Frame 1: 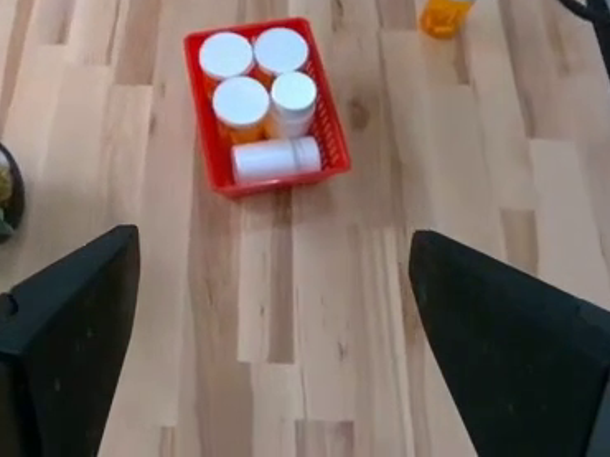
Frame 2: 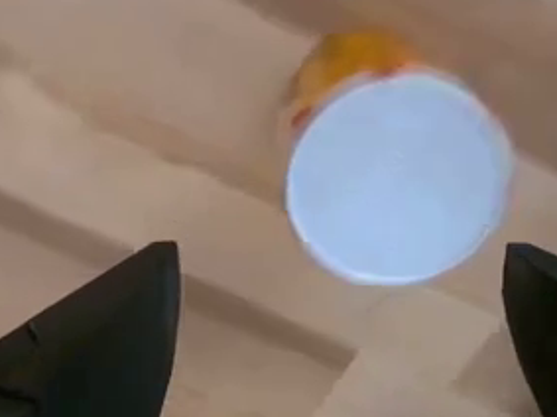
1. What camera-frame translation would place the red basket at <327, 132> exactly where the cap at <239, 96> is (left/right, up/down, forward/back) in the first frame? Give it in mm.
73 to the left; 28 up; 15 back
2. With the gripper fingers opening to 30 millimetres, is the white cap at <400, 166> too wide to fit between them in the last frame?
Yes
